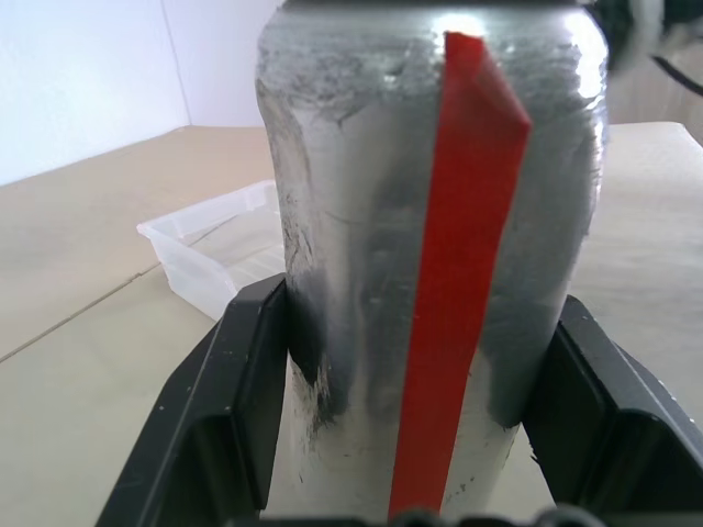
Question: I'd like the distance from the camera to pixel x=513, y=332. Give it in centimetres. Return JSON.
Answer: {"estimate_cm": 6.5}

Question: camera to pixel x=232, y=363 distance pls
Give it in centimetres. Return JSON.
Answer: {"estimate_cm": 6.6}

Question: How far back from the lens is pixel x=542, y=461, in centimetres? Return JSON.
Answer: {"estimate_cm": 7.6}

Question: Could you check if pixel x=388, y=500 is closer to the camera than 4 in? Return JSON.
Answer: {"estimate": true}

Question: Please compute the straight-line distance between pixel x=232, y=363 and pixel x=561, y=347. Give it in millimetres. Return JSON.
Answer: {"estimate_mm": 52}

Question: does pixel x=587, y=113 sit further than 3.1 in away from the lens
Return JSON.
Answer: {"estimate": false}

